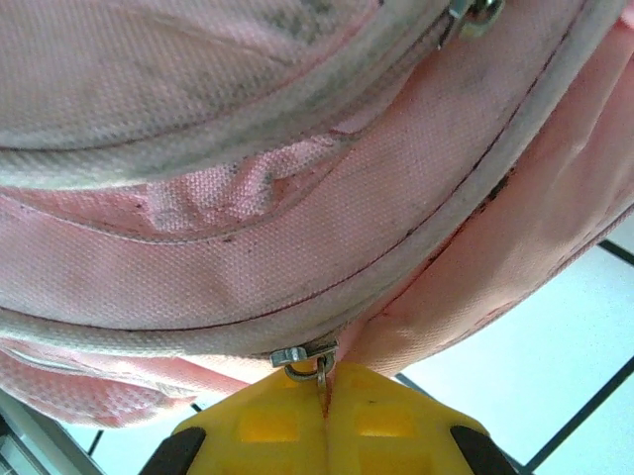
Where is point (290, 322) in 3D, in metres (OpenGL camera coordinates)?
(-0.005, -0.016, -0.077)

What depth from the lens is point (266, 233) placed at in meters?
0.078

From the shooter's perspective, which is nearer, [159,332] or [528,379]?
[159,332]

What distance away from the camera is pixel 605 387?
159mm

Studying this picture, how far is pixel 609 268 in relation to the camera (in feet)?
0.503

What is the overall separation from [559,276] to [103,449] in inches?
11.96

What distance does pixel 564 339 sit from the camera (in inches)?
6.37

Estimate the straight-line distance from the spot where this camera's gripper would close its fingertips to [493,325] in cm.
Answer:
10.9

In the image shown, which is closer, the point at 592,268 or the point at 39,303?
the point at 39,303

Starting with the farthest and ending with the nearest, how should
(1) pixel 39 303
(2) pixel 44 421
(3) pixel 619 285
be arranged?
(2) pixel 44 421 > (3) pixel 619 285 > (1) pixel 39 303

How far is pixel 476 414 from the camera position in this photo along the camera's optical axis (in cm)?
17.8

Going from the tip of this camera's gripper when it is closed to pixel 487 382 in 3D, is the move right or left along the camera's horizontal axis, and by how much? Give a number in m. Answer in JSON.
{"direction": "right", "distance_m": 0.075}

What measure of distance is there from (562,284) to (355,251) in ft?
0.411

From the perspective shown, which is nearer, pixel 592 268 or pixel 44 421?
pixel 592 268

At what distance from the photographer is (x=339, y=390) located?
75mm

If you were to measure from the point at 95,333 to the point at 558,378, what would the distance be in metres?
0.175

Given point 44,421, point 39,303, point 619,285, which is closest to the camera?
point 39,303

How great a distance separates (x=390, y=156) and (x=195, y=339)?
0.052 metres

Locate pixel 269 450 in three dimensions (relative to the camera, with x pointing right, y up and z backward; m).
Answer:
(-0.007, -0.031, -0.058)

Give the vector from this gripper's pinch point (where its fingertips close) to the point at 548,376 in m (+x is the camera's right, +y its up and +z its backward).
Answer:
(0.097, -0.023, -0.072)

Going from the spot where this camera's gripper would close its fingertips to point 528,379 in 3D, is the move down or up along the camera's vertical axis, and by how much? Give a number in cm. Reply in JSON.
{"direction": "down", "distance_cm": 2.6}

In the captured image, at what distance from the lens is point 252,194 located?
0.243 ft

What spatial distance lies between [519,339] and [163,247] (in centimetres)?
15.5

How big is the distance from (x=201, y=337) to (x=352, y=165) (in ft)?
0.146

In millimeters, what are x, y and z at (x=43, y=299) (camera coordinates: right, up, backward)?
(-51, -11, -72)

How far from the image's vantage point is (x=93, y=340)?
0.074m

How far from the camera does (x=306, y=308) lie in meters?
0.077
